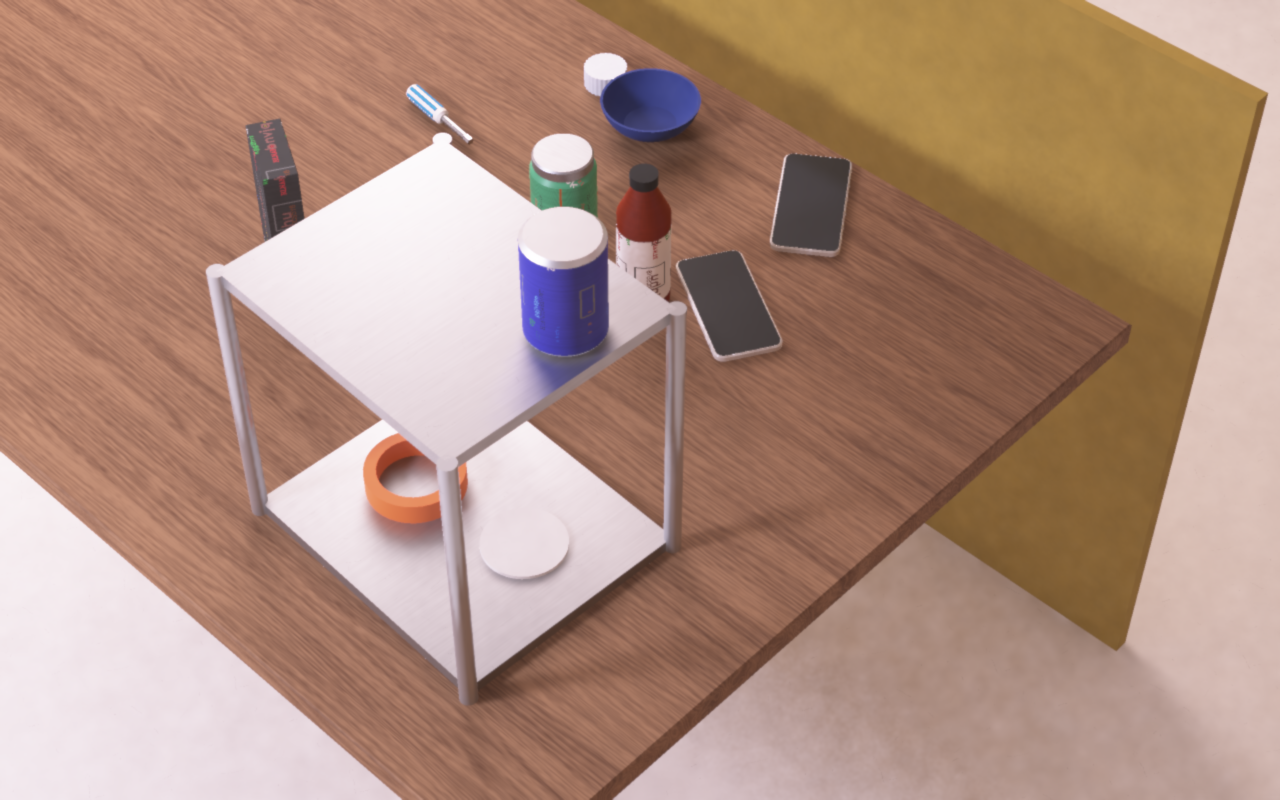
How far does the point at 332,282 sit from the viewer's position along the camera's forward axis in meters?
1.947

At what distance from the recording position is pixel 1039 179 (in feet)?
8.420

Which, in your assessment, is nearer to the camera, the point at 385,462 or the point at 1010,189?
the point at 385,462

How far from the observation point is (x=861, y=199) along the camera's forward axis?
250.6 cm

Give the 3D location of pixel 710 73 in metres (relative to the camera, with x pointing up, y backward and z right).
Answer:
(0.423, -2.894, 0.091)

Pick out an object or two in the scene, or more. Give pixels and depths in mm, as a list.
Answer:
- phone [811, 205]: 2486 mm
- cap [602, 71]: 2623 mm

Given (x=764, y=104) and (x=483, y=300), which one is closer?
(x=483, y=300)

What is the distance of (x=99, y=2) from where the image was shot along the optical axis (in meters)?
2.756

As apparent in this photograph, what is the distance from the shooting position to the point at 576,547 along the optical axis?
7.018ft

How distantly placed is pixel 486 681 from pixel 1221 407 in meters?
1.583

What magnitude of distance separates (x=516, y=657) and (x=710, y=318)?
48.3cm

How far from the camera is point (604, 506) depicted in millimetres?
2175

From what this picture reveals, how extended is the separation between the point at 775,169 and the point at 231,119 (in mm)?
637

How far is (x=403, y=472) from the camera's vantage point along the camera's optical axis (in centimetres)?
220.5

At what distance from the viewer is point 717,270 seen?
241.4 centimetres

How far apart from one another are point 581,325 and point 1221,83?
82.7cm

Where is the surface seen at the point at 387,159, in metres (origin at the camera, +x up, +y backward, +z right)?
(0.275, -2.552, -0.289)

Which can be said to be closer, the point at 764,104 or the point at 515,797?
the point at 515,797
